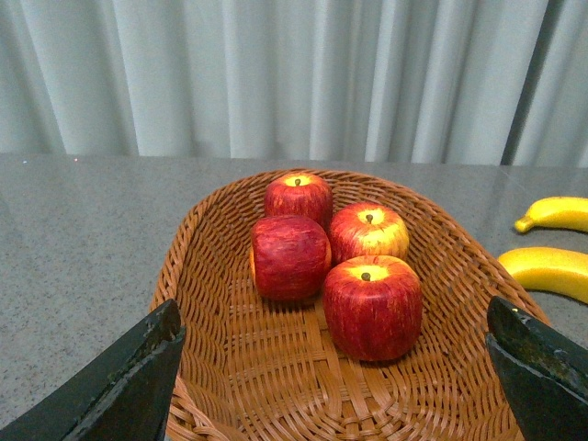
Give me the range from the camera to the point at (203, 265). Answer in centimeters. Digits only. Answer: 30
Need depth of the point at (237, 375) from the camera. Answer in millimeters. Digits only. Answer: 243
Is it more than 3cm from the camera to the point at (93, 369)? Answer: yes
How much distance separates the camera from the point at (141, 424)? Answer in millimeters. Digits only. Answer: 82
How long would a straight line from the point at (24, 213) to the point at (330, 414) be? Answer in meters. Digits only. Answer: 0.46
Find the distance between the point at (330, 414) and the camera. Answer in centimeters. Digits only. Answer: 22
